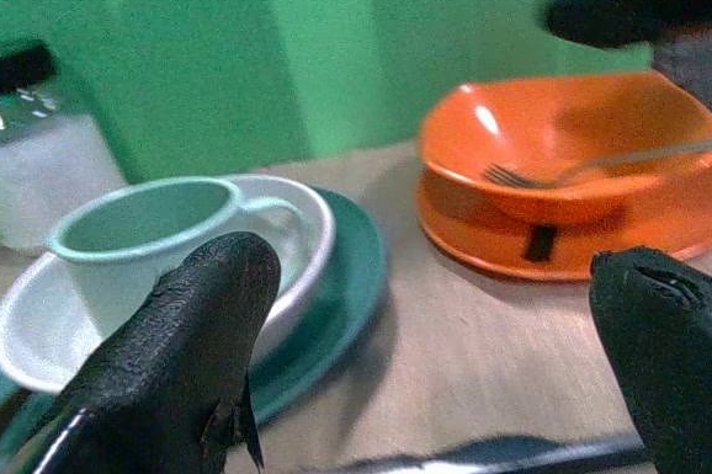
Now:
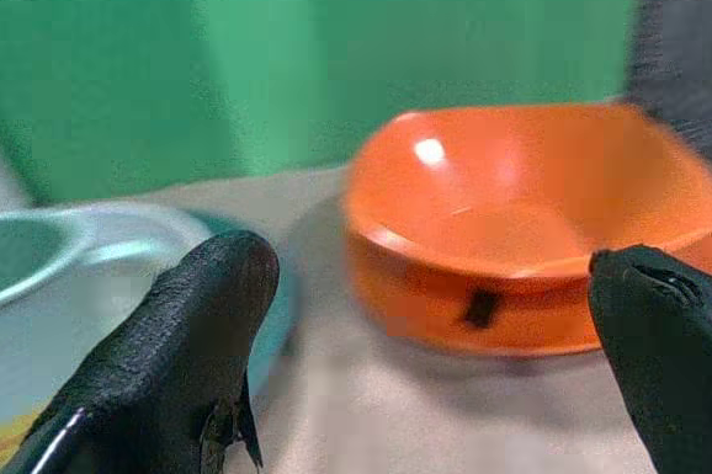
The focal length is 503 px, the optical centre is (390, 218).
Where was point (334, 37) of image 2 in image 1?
[391, 31]
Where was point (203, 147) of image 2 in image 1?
[279, 133]
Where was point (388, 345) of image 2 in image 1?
[464, 277]
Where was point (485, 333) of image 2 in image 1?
[547, 261]
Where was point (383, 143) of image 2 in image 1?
[443, 118]
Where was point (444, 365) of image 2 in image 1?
[512, 289]
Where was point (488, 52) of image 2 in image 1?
[526, 37]
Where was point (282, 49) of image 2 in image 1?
[347, 44]
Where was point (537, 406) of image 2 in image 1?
hidden
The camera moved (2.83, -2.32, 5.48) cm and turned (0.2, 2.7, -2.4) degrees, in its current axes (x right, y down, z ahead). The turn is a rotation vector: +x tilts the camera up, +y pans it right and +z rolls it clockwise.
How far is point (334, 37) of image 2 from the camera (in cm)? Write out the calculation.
In image 1: (391, 31)
Lens distortion: small
Without the rotation = (391, 31) rotated by (-0.2, -2.7, 2.4) degrees = (375, 33)
Shift in x = 375 - 334 = 41 px
Pixels from centre = 375 - 390 = -15 px
Depth = (focal length * move right - pixels from centre * move ahead) / shift = (503 * 2.83 - (-15) * 5.48) / 41 = (1423.49 - (-82.2)) / 41 = 1505.69 / 41 = 36.7 cm
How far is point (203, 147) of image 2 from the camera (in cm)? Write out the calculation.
In image 1: (279, 133)
Lens distortion: small
Without the rotation = (279, 133) rotated by (-0.2, -2.7, 2.4) degrees = (258, 129)
Shift in x = 258 - 203 = 55 px
Pixels from centre = 258 - 390 = -132 px
Depth = (focal length * move right - pixels from centre * move ahead) / shift = (503 * 2.83 - (-132) * 5.48) / 55 = (1423.49 - (-723.36)) / 55 = 2146.85 / 55 = 39.0 cm
